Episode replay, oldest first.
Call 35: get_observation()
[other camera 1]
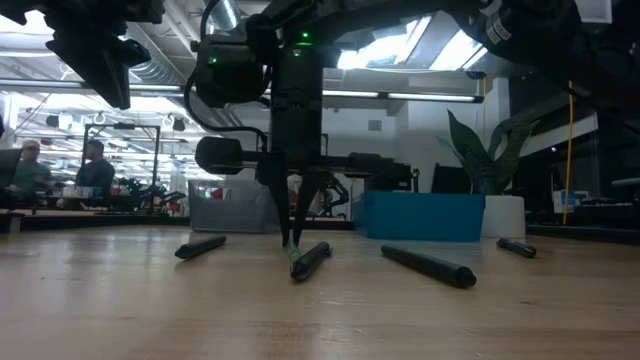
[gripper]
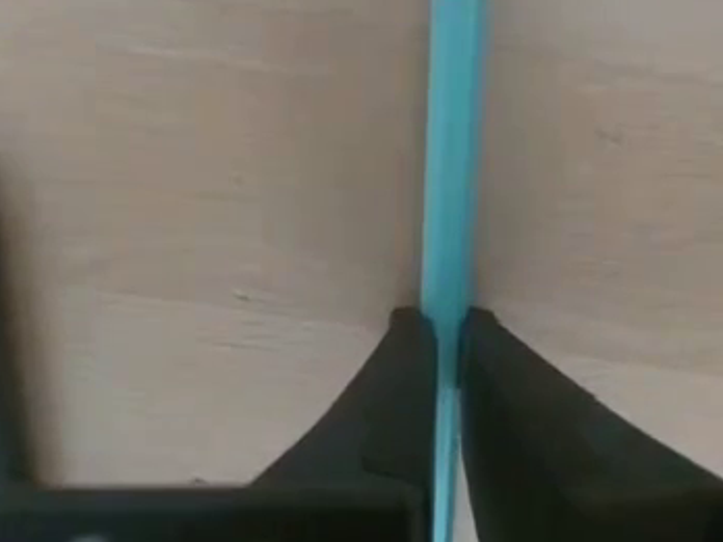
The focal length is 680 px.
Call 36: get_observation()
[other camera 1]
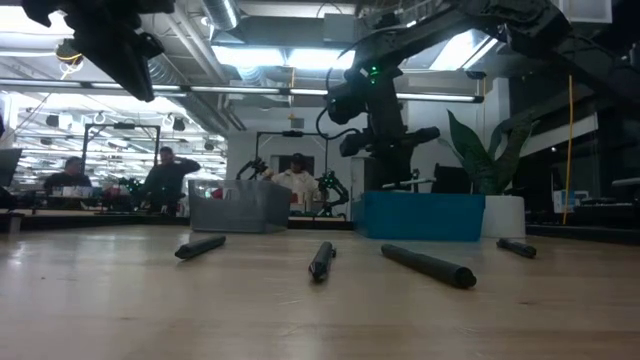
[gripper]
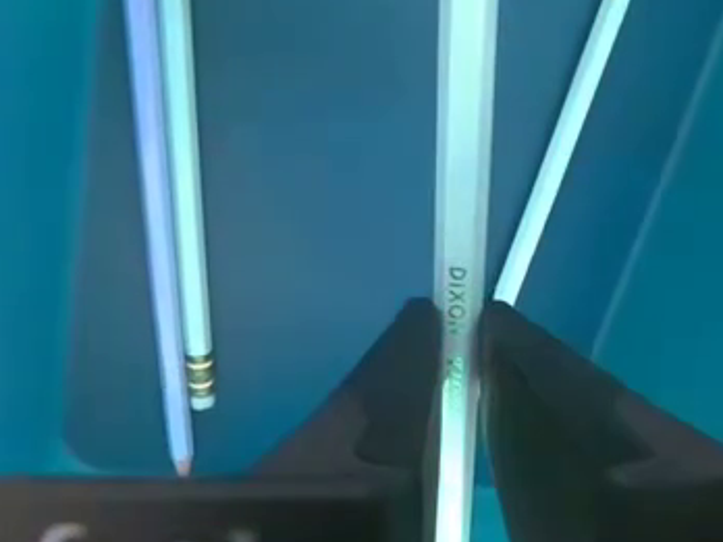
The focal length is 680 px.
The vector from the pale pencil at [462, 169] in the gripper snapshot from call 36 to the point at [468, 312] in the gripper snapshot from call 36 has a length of 1 in.
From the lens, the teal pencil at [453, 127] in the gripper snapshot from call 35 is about 4 in away.
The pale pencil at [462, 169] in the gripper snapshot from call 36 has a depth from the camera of 4 in.
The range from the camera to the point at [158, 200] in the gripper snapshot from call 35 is 4 in.
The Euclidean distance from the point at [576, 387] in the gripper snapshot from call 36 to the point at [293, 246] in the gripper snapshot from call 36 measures 5 in.
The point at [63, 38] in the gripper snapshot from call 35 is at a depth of 4 in.
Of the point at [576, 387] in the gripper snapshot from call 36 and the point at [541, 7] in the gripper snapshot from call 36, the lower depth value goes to the point at [576, 387] in the gripper snapshot from call 36.
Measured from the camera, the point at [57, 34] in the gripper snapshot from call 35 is 4 in away.
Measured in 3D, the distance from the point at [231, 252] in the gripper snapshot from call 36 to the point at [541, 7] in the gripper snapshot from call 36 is 4 in.
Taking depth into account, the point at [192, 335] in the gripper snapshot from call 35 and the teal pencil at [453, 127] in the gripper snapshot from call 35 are 2 in apart.
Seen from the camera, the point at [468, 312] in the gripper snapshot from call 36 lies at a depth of 4 in.
